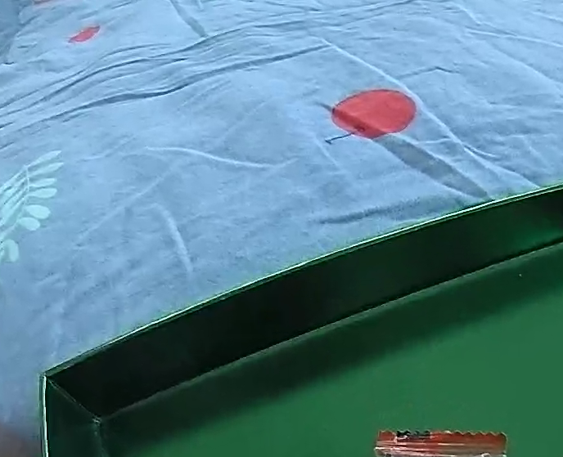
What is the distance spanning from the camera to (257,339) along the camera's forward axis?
162 mm

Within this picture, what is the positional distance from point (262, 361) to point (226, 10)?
0.40 m

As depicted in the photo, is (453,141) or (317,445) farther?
(453,141)

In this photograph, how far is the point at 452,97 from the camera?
25.9cm

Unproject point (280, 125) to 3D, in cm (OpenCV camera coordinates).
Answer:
(-0.3, -5.5, 26.6)

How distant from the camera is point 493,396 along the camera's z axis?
13.6cm

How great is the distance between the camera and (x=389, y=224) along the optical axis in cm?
19.4

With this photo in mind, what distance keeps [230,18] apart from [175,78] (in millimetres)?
125

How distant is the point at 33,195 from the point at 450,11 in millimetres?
322

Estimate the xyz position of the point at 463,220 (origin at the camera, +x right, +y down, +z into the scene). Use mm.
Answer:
(58, -4, 155)

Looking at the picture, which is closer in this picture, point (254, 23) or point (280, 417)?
point (280, 417)

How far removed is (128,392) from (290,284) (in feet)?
0.22

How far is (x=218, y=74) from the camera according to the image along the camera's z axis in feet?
1.10

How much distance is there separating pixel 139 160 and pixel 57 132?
105 millimetres

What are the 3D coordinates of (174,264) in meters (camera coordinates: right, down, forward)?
(-0.043, 0.013, 0.202)

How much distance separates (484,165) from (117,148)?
0.665 feet

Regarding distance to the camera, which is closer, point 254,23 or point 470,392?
point 470,392

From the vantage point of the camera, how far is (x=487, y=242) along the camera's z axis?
6.43 inches

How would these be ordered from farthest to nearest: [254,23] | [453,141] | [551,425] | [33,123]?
[254,23], [33,123], [453,141], [551,425]

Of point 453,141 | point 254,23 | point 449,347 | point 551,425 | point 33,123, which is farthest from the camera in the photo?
point 254,23

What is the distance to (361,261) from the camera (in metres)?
0.15

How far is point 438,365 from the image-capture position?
0.485 feet

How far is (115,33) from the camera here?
1.598 ft
